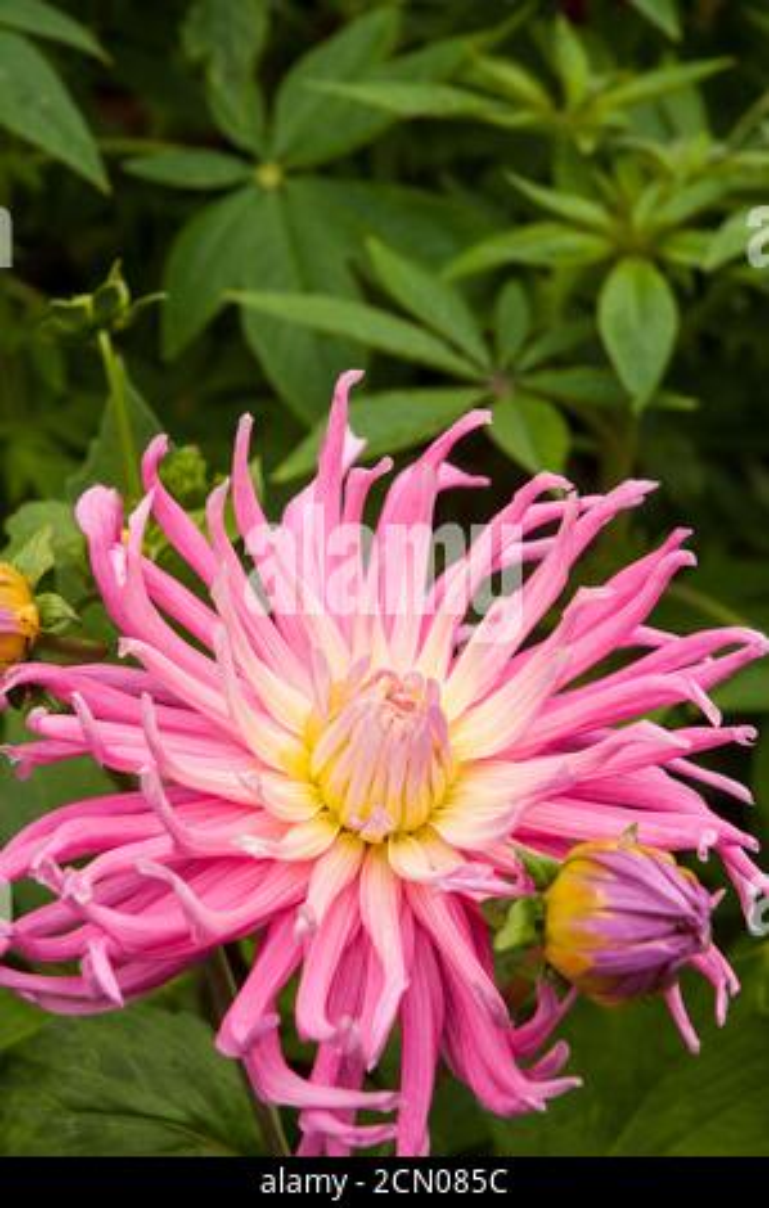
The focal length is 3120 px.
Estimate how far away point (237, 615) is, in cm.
57.6
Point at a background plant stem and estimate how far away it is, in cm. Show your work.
Pixel: (122, 412)
Edge pixels: (106, 332), (135, 499)
Apparent span = √((135 - 106)² + (499 - 332)²) = 169 px
True span ≈ 3.5 cm
Distance = focal length · true span / apparent span = 3120 · 3.5 / 169 = 64.6 cm
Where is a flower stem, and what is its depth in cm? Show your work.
Pixel: (219, 1008)
Edge pixels: (212, 954), (279, 1155)
Apparent span = √((279 - 212)² + (1155 - 954)²) = 212 px
True span ≈ 4.0 cm
Distance = focal length · true span / apparent span = 3120 · 4.0 / 212 = 58.9 cm
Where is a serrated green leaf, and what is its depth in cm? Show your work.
Pixel: (358, 327)
Edge pixels: (232, 291), (477, 368)
Apparent span = √((477 - 232)² + (368 - 291)²) = 257 px
True span ≈ 6.3 cm
Distance = focal length · true span / apparent span = 3120 · 6.3 / 257 = 76.5 cm
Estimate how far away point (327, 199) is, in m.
0.84
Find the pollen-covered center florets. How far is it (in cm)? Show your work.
Pixel: (381, 754)
Edge pixels: (371, 841), (392, 672)
Apparent span = √((392 - 371)² + (841 - 672)²) = 170 px
True span ≈ 3.1 cm
Distance = focal length · true span / apparent span = 3120 · 3.1 / 170 = 56.9 cm
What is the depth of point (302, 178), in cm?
84.7
